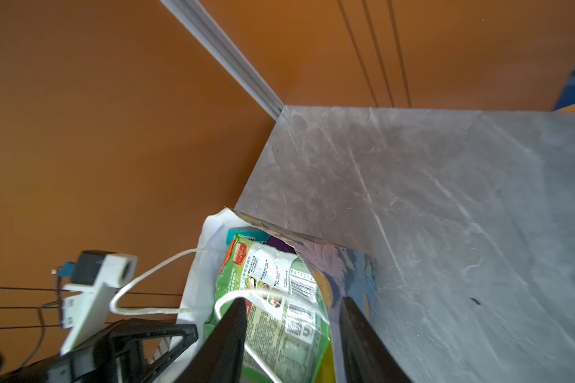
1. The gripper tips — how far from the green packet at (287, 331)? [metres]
Looks like 0.148 m.
